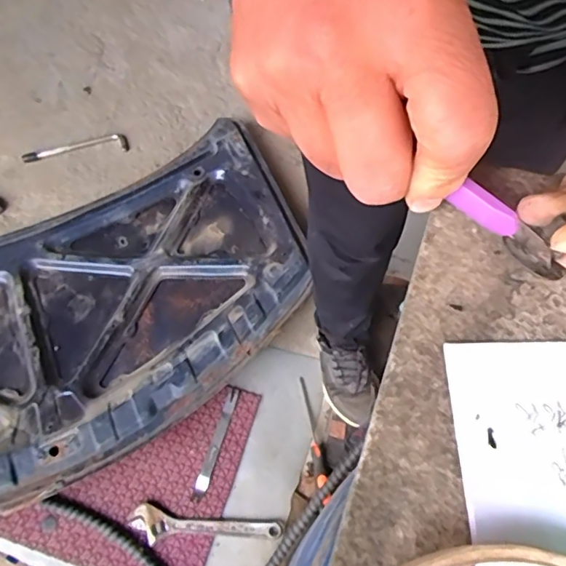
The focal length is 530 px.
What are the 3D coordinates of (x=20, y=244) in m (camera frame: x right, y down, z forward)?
(-0.660, -0.096, 1.329)

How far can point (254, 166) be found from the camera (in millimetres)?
1404

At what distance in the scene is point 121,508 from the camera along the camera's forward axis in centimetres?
103.8

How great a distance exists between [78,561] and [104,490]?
0.128m

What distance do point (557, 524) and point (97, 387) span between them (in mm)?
1088

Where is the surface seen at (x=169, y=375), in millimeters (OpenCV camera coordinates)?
(-236, 193, 1100)

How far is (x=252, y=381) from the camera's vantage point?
1160 millimetres

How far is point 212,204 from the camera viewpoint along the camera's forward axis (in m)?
1.396

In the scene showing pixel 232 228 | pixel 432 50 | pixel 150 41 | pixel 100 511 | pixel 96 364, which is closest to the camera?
pixel 432 50

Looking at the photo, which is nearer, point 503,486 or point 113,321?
point 503,486

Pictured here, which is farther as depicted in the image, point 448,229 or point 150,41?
point 150,41

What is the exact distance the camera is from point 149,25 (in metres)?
1.904

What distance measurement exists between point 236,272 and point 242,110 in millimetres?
632

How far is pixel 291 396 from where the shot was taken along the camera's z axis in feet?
3.795

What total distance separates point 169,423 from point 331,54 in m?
0.982

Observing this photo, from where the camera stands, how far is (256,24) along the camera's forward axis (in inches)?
7.48

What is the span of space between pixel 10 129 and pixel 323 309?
3.793 ft

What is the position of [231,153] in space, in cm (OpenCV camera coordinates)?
(-13.9, -35.2, 143.5)

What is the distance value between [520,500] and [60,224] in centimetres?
138.8

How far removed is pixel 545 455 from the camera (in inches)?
6.74

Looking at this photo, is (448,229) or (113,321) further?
(113,321)

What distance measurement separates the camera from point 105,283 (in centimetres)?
129.6

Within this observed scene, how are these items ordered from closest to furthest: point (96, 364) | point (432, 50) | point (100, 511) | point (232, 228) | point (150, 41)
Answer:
point (432, 50), point (100, 511), point (96, 364), point (232, 228), point (150, 41)
